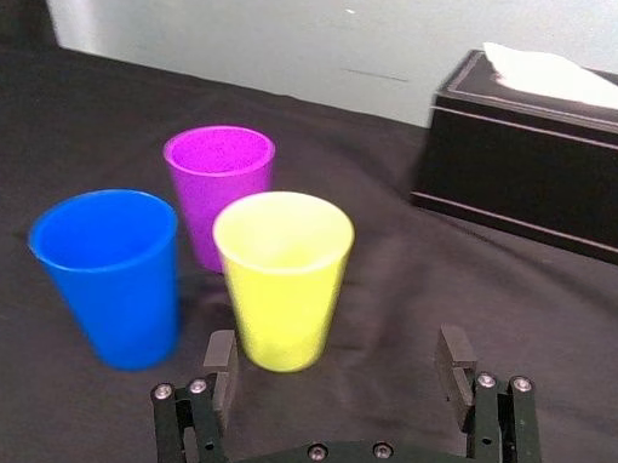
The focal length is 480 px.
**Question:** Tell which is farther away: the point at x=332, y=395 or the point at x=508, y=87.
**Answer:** point at x=508, y=87

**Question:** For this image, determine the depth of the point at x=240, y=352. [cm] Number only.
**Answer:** 26.7

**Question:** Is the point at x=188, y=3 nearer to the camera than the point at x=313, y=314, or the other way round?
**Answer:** point at x=313, y=314

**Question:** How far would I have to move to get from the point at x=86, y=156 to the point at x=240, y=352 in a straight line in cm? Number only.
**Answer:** 27.6

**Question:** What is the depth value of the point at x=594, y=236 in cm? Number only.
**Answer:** 33.9

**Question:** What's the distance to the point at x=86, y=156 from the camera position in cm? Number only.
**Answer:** 43.9

